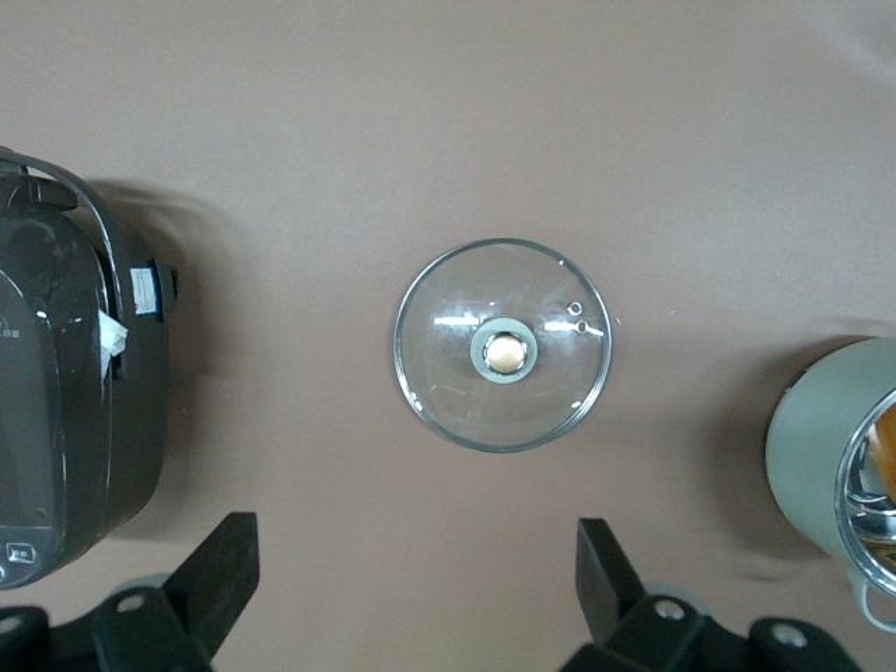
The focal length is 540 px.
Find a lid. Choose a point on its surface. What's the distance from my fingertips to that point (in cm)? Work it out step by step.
Where the fingertips would meet: at (418, 547), depth ~ 16.4 cm
Lid: at (501, 329), depth ~ 56.4 cm
Ahead = object depth - fingertip depth = 56.4 - 16.4 = 40.0 cm
Right of the fingertips ~ 6.2 cm
Down from the fingertips ~ -7.5 cm
Straight-line distance = sqrt(ahead**2 + right**2 + down**2) = sqrt(40.0**2 + 6.2**2 + (-7.5)**2) = 41.2 cm
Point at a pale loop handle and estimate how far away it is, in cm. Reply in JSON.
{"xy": [860, 584], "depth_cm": 52.6}
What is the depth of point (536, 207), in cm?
59.0
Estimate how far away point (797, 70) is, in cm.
56.6
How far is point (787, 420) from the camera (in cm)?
57.1
